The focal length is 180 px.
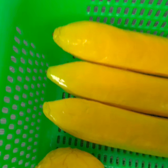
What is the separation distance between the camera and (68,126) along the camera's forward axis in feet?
0.45

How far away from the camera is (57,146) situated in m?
0.19

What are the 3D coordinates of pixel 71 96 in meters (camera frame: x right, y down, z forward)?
(-0.016, 0.014, 0.199)

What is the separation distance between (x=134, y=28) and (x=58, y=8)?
8.3 cm

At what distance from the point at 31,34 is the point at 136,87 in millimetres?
101

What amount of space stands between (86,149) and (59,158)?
5.7cm

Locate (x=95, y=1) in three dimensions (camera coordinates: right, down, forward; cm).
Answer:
(0.9, -7.0, 16.9)

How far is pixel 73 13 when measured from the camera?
17.2 centimetres

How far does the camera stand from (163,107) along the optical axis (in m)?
0.16

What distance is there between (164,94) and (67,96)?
0.10 meters

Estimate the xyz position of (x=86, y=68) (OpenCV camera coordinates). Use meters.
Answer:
(0.001, -0.011, 0.147)

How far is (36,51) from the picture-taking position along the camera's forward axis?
0.16 m

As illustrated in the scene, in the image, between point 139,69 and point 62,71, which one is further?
point 139,69

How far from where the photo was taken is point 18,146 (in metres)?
0.14

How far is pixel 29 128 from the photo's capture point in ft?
0.52

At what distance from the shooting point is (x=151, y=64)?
163mm

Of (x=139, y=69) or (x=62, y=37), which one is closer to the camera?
(x=62, y=37)

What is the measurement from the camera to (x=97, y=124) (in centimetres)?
14.4

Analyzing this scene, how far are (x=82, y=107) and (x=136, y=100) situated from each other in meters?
0.05

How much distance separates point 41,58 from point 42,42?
1.5 cm

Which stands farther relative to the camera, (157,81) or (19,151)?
(157,81)
